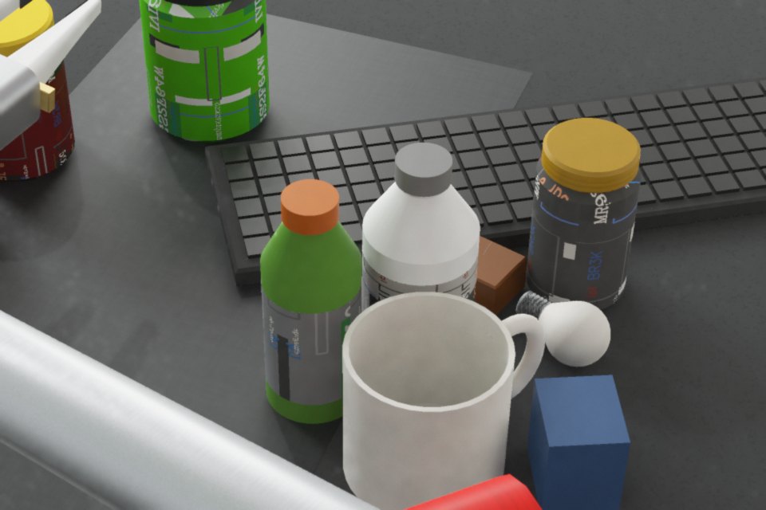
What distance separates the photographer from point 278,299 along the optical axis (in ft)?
2.797

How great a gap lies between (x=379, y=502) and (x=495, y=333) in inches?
4.24

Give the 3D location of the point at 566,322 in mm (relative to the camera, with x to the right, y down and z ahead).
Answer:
(104, 38, 922)

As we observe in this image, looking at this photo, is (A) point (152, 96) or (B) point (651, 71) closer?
(A) point (152, 96)

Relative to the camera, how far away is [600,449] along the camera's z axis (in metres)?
0.827

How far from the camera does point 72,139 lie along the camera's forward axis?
42.52 inches

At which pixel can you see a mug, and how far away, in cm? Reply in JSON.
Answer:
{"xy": [429, 371], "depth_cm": 89.8}

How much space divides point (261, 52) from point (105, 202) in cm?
14.4

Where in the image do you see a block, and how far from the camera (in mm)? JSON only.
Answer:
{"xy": [578, 443], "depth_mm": 825}

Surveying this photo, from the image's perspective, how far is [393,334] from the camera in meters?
0.875

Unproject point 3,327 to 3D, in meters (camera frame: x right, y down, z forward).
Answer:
(-0.151, 0.029, 0.645)

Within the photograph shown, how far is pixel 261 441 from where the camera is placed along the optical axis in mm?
896

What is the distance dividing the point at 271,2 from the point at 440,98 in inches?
6.95

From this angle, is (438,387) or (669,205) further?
(669,205)

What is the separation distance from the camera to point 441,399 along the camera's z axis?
0.911 meters

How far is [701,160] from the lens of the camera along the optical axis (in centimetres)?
106.7

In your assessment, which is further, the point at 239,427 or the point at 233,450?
the point at 239,427

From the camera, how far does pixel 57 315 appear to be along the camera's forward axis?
0.971m

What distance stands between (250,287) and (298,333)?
13.7 cm
